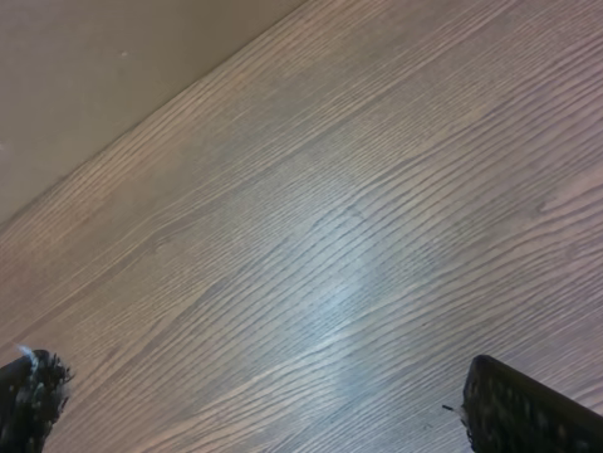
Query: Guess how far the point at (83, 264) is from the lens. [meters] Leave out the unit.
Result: 0.538
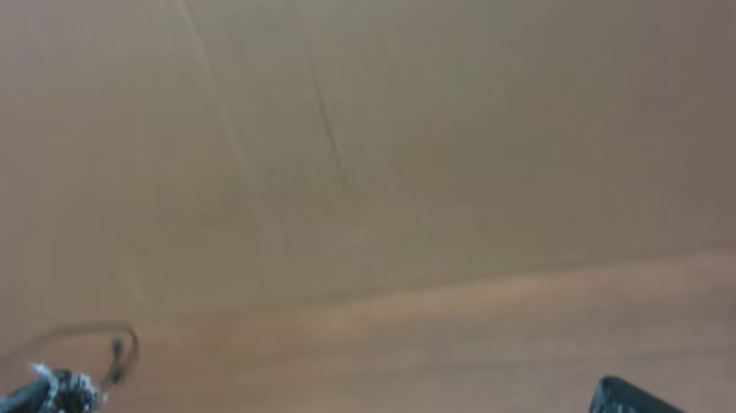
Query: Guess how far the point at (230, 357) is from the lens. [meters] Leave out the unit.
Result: 0.751
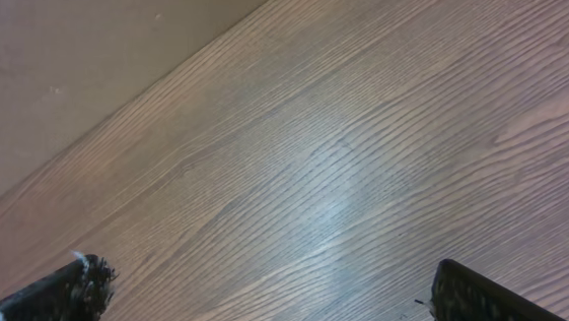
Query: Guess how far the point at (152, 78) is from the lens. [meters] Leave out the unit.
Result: 0.557
